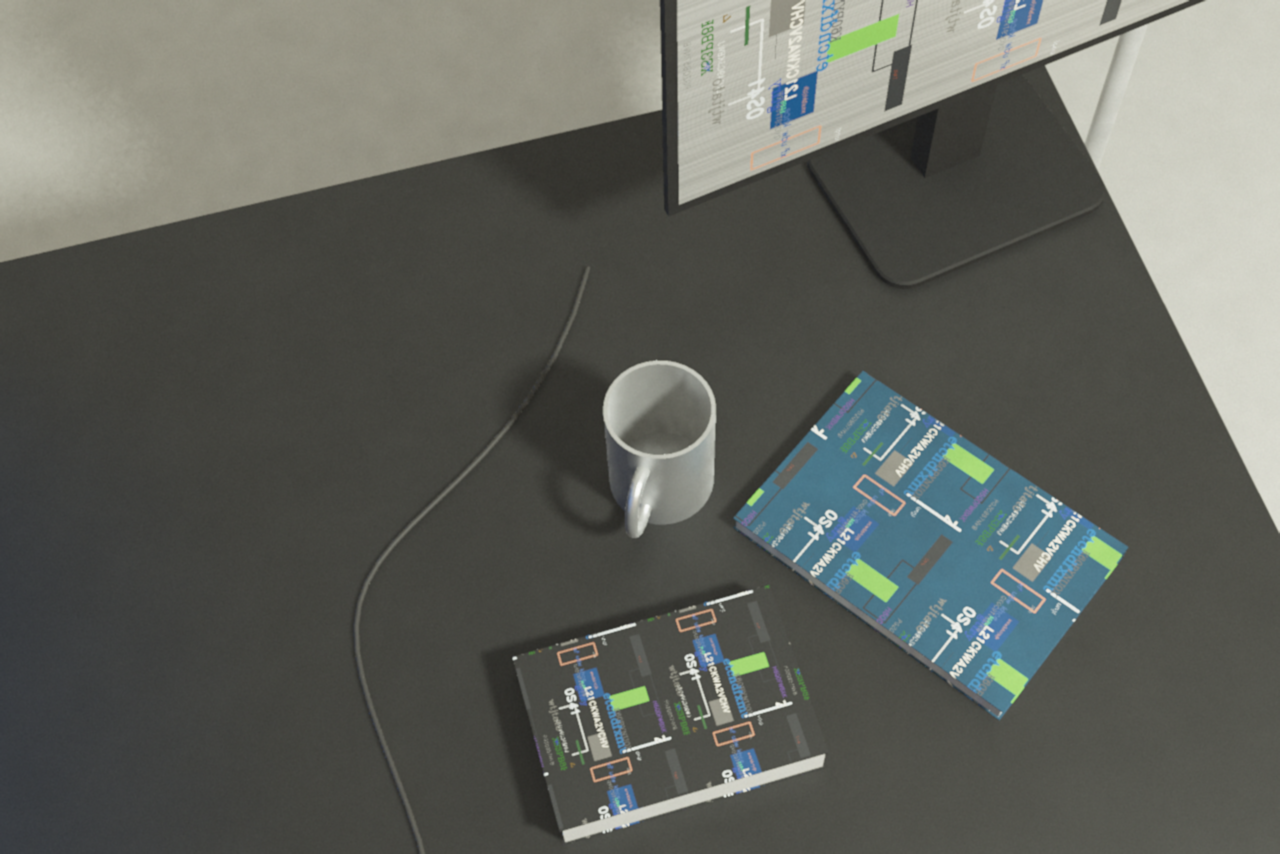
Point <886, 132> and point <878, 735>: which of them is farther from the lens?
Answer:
point <886, 132>
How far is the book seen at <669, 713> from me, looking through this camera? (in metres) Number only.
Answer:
1.2
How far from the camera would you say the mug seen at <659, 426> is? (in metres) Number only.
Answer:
1.4
